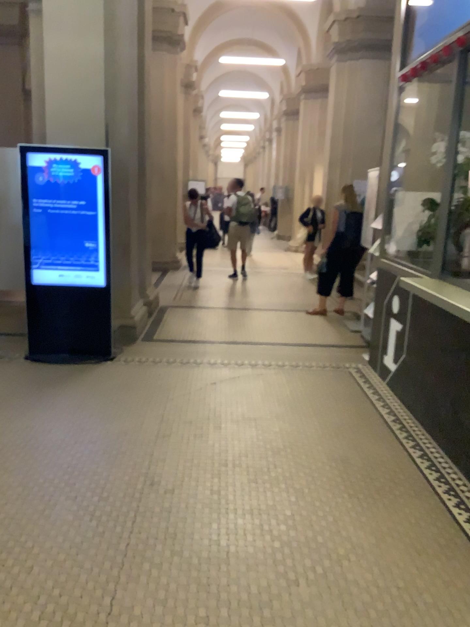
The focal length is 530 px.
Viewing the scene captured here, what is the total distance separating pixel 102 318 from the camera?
4.62 meters

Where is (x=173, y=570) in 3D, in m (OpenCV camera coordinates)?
(-0.24, 1.06, 2.11)

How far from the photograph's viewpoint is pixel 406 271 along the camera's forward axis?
3660 mm

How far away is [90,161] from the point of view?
447 cm

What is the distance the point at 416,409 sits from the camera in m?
3.59

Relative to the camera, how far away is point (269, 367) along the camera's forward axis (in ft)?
15.1

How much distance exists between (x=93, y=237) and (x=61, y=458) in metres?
2.23

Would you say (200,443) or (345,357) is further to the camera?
(345,357)

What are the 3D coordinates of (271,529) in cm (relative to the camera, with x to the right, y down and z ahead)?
(17, 101, 240)

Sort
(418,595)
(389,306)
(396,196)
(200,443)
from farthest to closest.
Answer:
(396,196), (389,306), (200,443), (418,595)

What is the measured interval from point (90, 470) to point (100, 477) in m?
0.10

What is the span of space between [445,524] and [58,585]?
5.68ft

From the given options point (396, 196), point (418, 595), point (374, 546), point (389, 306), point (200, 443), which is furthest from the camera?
point (396, 196)

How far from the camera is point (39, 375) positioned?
168 inches

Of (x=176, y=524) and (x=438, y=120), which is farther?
(x=438, y=120)

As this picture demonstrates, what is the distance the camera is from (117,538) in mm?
2295

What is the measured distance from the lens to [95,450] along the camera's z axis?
3049mm

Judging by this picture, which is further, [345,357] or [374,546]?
[345,357]

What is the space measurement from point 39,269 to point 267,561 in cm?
331

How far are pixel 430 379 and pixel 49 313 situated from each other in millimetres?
3052

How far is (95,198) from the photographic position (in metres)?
4.53

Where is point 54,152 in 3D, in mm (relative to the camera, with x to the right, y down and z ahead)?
(-1514, -1299, 4430)

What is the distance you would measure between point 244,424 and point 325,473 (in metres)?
0.74
